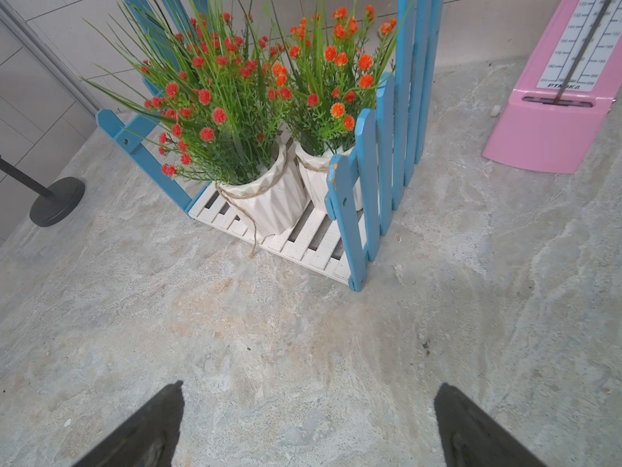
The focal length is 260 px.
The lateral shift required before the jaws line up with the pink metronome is 25 centimeters right.
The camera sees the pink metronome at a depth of 26 centimeters.
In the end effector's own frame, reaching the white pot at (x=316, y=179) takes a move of 0 centimeters right, 2 centimeters up and 22 centimeters forward.
